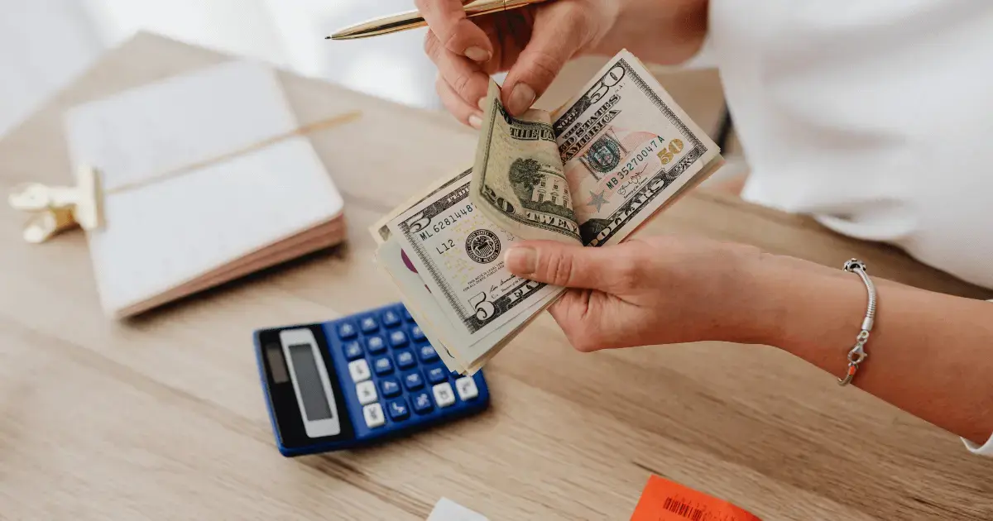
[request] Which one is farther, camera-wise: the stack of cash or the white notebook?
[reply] The white notebook
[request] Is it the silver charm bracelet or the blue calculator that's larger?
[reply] The blue calculator
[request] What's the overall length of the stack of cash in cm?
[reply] About 17.6 cm
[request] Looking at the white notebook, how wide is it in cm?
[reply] About 14.9 cm
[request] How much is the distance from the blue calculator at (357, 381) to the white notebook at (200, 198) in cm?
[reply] About 16.6 cm
